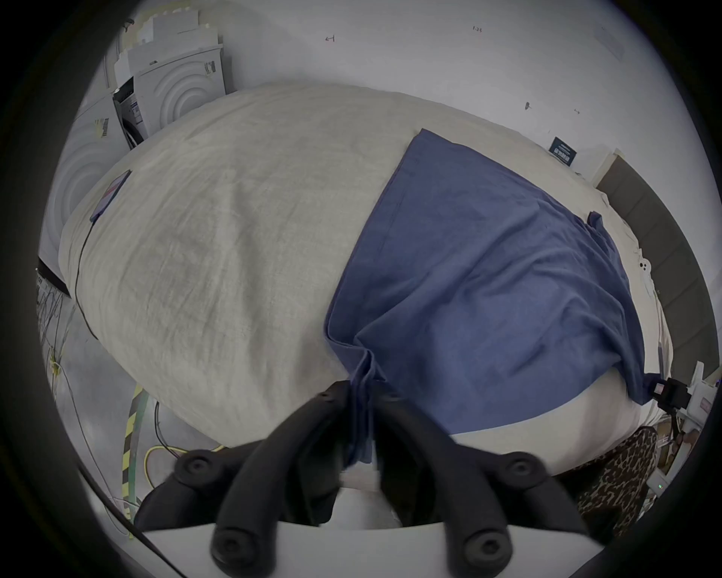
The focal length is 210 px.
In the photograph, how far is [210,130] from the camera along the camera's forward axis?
31.3 cm

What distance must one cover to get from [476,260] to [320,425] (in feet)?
0.667

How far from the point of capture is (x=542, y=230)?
0.792 feet

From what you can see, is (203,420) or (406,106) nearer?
(203,420)

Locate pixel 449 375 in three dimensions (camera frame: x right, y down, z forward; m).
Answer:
(0.068, 0.067, 0.148)

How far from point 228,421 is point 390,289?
0.163 meters

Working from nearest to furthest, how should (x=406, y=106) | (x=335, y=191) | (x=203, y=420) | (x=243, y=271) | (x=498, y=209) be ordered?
(x=203, y=420), (x=243, y=271), (x=335, y=191), (x=498, y=209), (x=406, y=106)

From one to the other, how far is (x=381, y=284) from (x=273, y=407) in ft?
0.410

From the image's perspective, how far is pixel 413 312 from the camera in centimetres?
16.5

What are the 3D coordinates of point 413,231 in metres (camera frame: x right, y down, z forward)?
(0.052, -0.059, 0.208)

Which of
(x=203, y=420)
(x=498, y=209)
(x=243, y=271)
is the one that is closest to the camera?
(x=203, y=420)

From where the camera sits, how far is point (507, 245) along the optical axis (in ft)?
0.712

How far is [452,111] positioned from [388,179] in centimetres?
70.3

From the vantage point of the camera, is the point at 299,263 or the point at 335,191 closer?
the point at 299,263

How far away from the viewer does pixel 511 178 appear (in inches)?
12.11

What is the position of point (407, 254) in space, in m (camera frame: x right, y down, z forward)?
(0.042, -0.032, 0.193)

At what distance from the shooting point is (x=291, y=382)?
0.426 feet

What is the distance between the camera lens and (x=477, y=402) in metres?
0.143

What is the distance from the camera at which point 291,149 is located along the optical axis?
10.33 inches

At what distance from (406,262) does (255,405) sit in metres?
0.168

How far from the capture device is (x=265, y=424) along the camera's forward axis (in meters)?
0.116

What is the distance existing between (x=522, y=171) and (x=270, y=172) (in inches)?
20.33

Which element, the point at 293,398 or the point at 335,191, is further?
the point at 335,191
